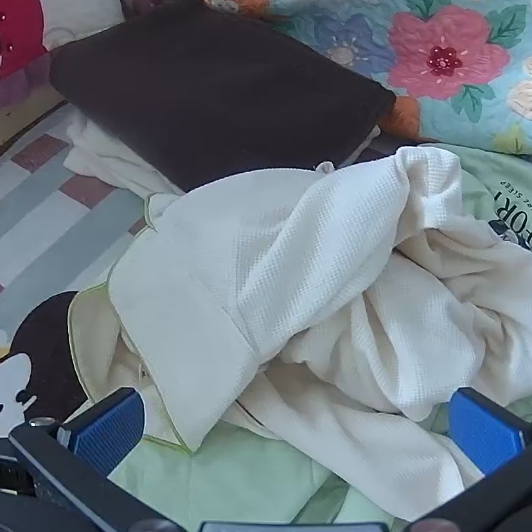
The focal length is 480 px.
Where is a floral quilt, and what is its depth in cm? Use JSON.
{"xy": [526, 18], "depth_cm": 46.2}
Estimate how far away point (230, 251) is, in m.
0.312
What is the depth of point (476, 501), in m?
0.065
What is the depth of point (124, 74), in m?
0.470
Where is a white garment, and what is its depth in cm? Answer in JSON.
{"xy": [326, 302], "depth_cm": 31.2}
